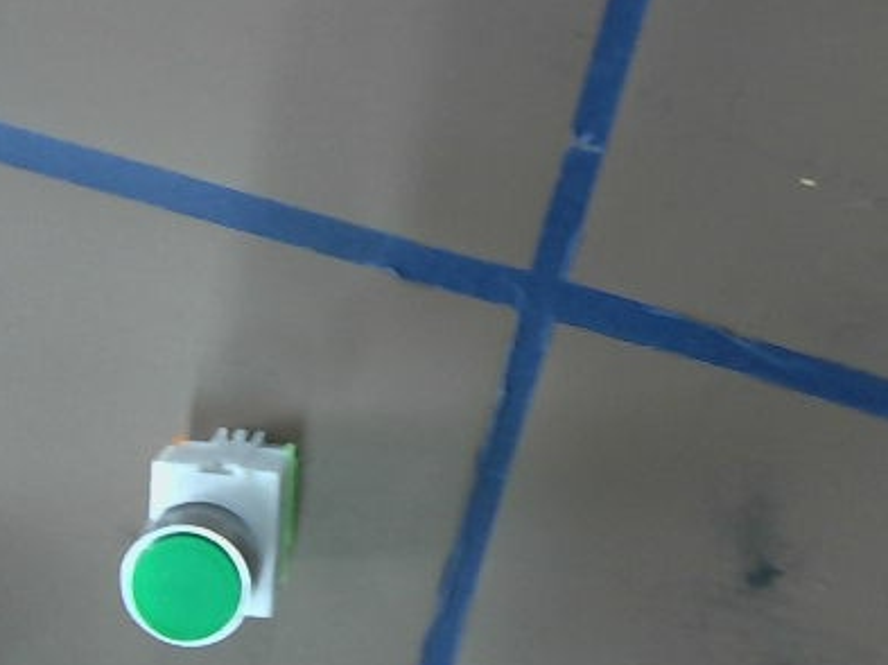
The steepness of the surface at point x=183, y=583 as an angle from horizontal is 2°.
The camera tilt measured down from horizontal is 80°.
